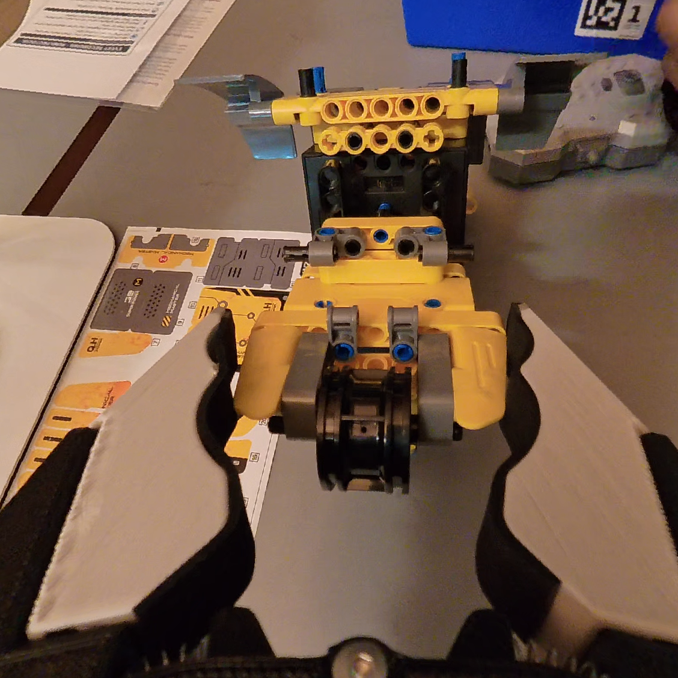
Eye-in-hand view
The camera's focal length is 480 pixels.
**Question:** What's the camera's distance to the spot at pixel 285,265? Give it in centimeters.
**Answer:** Roughly 28.4 cm from the viewpoint.

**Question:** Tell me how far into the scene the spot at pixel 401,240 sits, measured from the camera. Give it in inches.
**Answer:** Approximately 5.7 in.

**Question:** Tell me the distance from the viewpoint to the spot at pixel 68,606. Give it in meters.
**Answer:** Somewhere near 0.062 m.

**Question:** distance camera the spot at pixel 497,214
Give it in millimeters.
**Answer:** Depth: 277 mm.

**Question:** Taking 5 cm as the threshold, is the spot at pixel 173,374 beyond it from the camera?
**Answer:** Yes

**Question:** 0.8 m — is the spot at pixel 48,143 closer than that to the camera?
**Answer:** Yes

